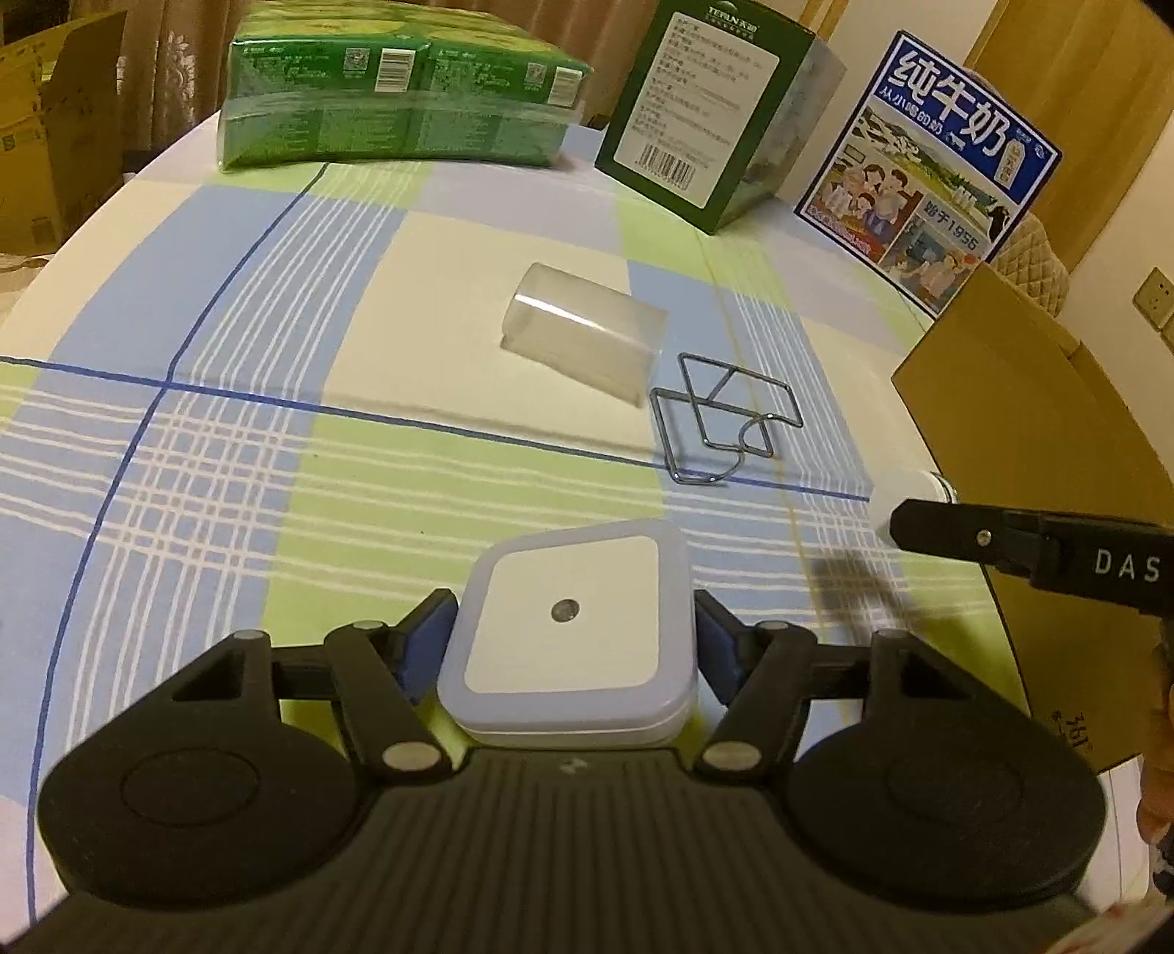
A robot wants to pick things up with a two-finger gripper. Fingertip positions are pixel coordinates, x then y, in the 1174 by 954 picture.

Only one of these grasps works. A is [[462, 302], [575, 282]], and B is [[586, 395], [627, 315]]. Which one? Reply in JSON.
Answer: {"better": "B", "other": "slips"}

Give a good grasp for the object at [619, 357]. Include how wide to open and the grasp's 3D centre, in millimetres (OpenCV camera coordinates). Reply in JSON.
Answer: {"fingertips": [[491, 310], [662, 364]], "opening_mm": 89, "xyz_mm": [2, -64, 264]}

